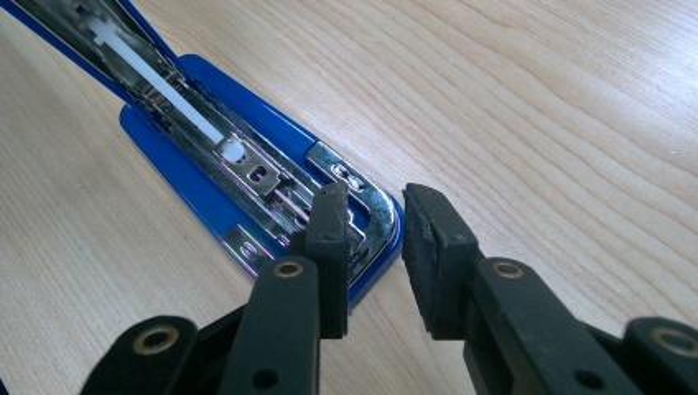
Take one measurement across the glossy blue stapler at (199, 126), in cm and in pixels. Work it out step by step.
Real size ≈ 5.2 cm
Edge pixels: (161, 174), (236, 81)
Size in the image = √((236 − 161)² + (174 − 81)²) = 119 px
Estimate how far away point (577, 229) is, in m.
0.135
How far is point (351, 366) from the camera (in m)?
0.126
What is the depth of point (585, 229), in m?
0.135
